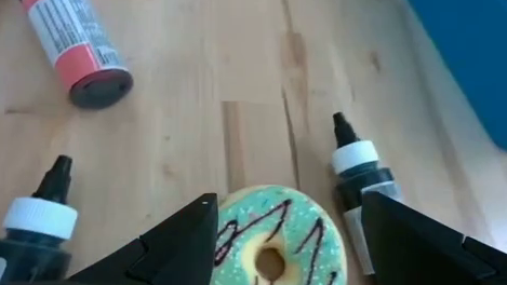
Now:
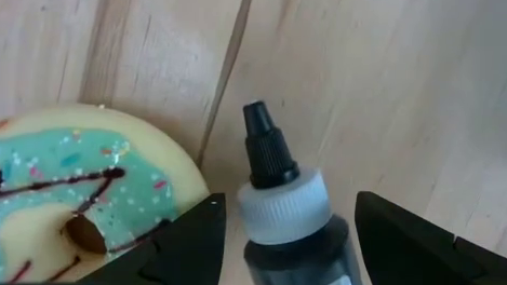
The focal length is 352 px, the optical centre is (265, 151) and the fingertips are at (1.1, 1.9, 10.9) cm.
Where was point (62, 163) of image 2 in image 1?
[262, 205]
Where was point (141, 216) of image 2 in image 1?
[307, 219]
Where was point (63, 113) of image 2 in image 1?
[248, 187]
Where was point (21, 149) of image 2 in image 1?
[242, 205]
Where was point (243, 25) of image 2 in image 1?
[294, 145]
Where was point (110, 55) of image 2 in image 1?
[239, 172]
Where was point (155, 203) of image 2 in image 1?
[311, 210]
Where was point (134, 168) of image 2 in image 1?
[295, 197]
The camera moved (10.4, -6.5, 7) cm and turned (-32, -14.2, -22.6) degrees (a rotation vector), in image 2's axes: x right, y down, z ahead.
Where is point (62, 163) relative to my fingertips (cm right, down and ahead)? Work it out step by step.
Match in image 1: (262, 205)
Lens distortion: small
Without the rotation = (262, 205) rotated by (32, 14.2, 22.6) degrees = (373, 16)
Disparity in x = 373 - 62 = 311 px
Pixels from centre = 373 - 265 = 108 px
Depth = (focal length * move right - pixels from centre * move ahead) / disparity = (352 * 10.4 - 108 * 7) / 311 = (3660.8 - 756) / 311 = 2904.8 / 311 = 9.3 cm
Right of the camera = (x - centre x) * depth / focal length = (62 - 265) * 9.3 / 352 = -5.4 cm
Down from the camera = (y - centre y) * depth / focal length = (163 - 151) * 9.3 / 352 = 0.3 cm
Offset = (right, down, depth) - fingertips = (-5.4, 0.3, 9.3) - (1.1, 1.9, 10.9) = (-6.5, -1.6, -1.6) cm
Between the fingers? no
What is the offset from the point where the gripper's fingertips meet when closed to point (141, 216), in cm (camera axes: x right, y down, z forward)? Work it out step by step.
Match in image 1: (307, 219)
Lens distortion: small
Without the rotation = (307, 219) rotated by (32, 14.2, 22.6) degrees = (412, 50)
Disparity in x = 412 - 141 = 271 px
Pixels from centre = 412 - 265 = 147 px
Depth = (focal length * move right - pixels from centre * move ahead) / disparity = (352 * 10.4 - 147 * 7) / 271 = (3660.8 - 1029) / 271 = 2631.8 / 271 = 9.7 cm
Right of the camera = (x - centre x) * depth / focal length = (141 - 265) * 9.7 / 352 = -3.4 cm
Down from the camera = (y - centre y) * depth / focal length = (216 - 151) * 9.7 / 352 = 1.8 cm
Offset = (right, down, depth) - fingertips = (-3.4, 1.8, 9.7) - (1.1, 1.9, 10.9) = (-4.5, -0.1, -1.2) cm
Between the fingers? maybe
